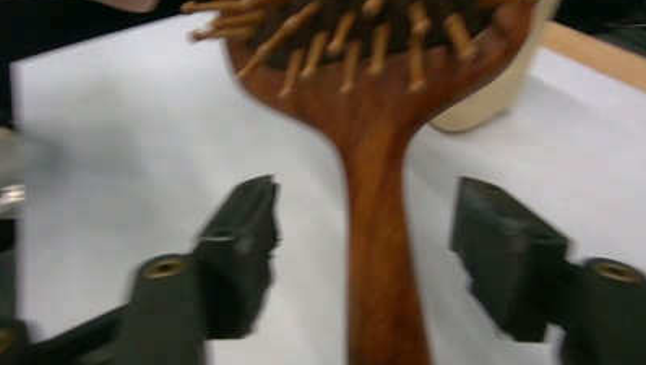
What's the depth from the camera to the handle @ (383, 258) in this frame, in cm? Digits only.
8.5
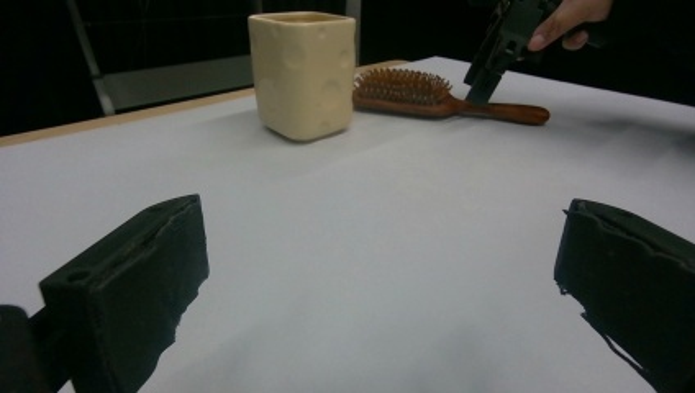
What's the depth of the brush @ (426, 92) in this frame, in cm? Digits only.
41.8
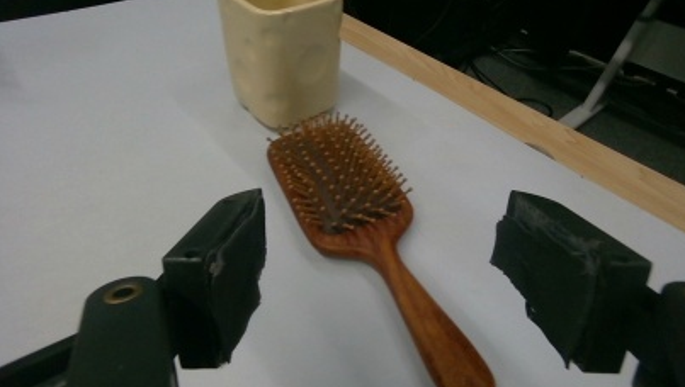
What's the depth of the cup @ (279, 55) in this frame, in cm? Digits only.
28.8
